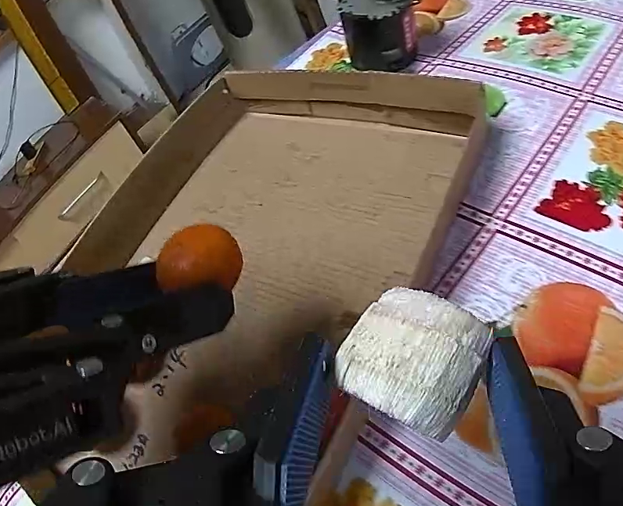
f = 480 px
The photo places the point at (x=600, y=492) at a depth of 6 cm.
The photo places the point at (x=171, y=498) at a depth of 7 cm.
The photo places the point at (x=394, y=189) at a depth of 27 cm.
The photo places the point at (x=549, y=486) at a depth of 7 cm.
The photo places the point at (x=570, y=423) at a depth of 8 cm.
